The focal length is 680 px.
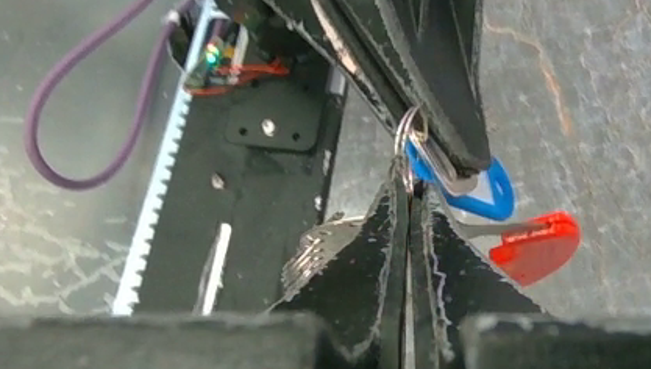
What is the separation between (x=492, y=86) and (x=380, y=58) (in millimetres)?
344

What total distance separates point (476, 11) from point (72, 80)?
43.8 centimetres

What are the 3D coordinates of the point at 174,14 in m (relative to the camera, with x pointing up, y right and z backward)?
(0.137, -0.119, -0.550)

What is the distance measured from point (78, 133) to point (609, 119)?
398 millimetres

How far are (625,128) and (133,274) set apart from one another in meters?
0.361

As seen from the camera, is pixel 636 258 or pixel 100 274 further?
pixel 100 274

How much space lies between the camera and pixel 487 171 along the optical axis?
7.96 inches

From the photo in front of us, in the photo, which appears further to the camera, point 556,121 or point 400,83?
point 556,121

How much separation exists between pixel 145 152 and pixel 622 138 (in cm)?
35.0

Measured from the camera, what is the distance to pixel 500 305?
3.17 inches

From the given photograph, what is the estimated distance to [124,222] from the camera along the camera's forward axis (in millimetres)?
505

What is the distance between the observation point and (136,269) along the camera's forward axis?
49.2 cm

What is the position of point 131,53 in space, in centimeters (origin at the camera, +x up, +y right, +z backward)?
(10.5, -15.1, -55.5)

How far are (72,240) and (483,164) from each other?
39.6 centimetres

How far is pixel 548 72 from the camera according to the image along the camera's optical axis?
0.489 metres

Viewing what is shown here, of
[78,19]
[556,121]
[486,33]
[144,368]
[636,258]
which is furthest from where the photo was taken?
[78,19]

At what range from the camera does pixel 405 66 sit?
0.169 m

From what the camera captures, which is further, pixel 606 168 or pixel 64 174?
pixel 64 174

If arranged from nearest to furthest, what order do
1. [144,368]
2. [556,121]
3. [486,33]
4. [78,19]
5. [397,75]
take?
[144,368] < [397,75] < [556,121] < [486,33] < [78,19]

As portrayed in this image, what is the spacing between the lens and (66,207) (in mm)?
518

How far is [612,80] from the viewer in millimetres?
478

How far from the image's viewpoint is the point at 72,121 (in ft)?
1.781

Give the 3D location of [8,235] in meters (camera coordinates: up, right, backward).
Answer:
(-0.034, -0.221, -0.518)
